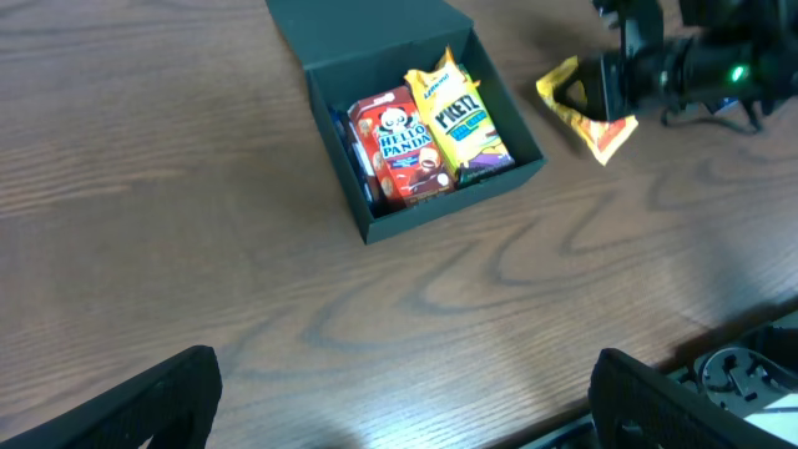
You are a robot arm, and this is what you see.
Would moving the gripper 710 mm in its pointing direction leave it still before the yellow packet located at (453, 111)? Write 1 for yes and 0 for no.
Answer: 0
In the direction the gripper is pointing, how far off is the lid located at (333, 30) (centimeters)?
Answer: Around 42.9 cm
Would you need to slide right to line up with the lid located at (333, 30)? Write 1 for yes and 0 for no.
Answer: 0
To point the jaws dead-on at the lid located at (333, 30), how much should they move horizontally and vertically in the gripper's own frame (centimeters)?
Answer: 7.7 cm to the left and 6.9 cm up
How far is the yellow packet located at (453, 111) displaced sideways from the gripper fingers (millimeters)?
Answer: 59 mm to the right
